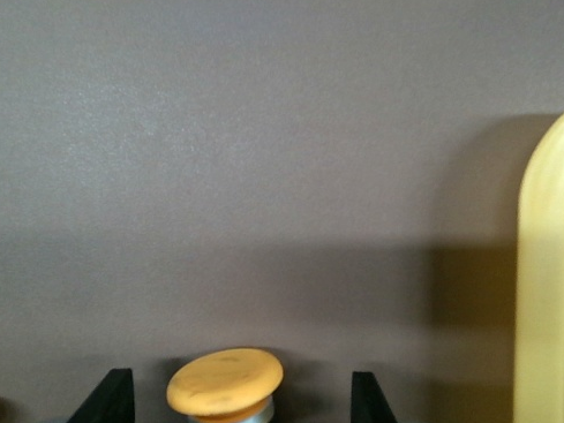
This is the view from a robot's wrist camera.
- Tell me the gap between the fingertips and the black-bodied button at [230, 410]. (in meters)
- 0.024 m
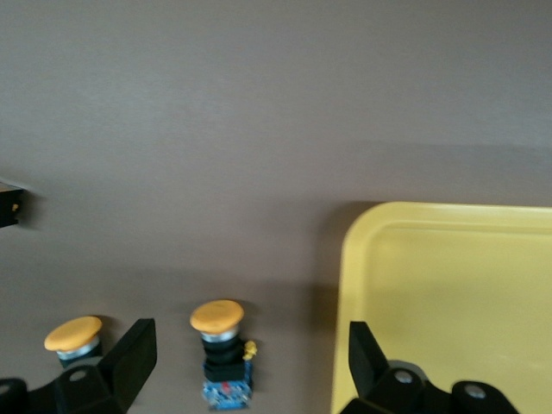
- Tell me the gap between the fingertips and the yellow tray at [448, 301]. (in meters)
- 0.176 m
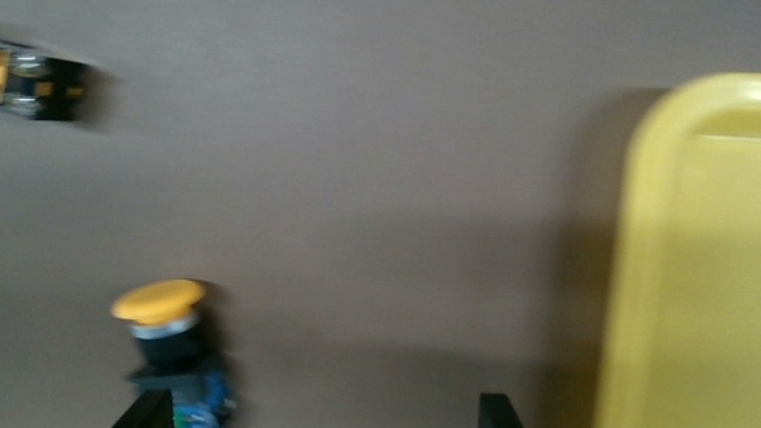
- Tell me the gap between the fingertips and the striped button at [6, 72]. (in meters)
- 0.204 m
